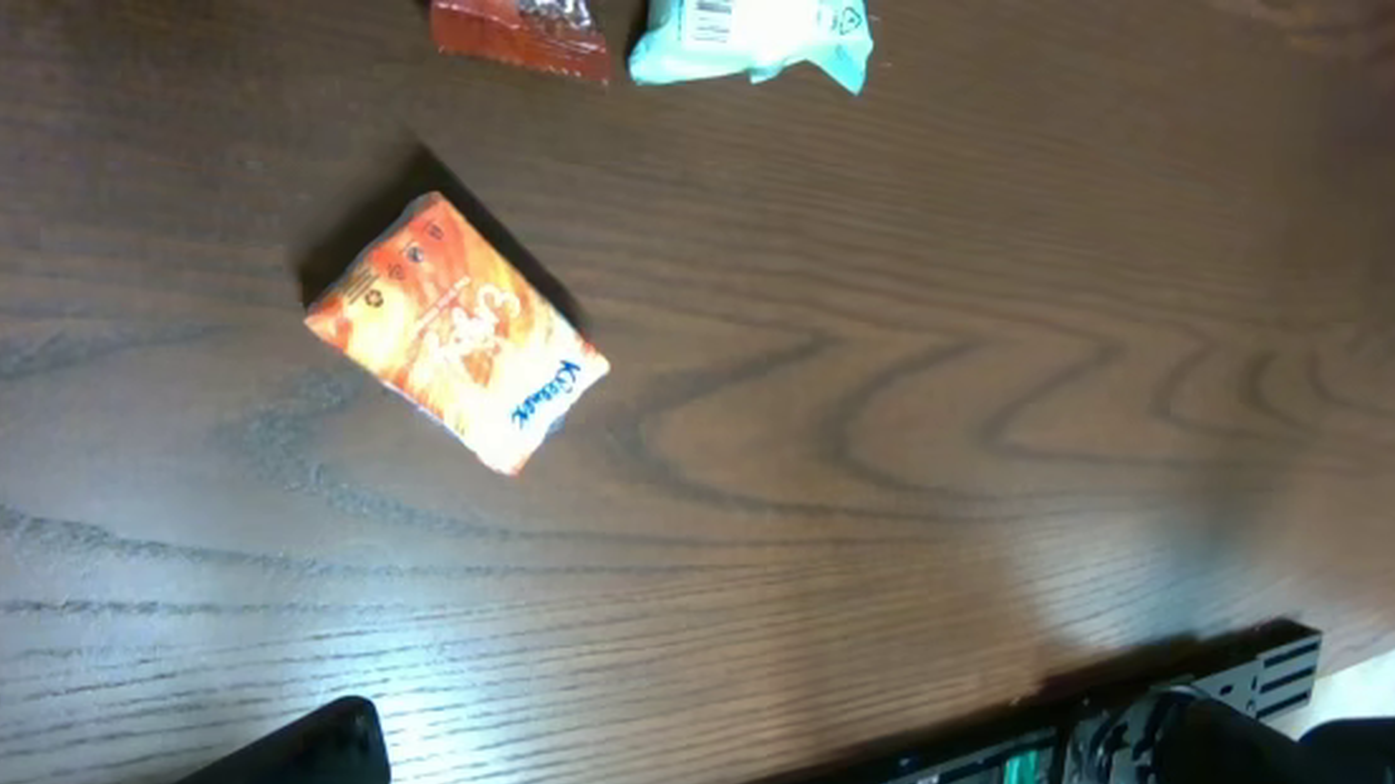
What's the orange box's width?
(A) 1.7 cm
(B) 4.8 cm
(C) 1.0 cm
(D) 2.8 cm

(B)

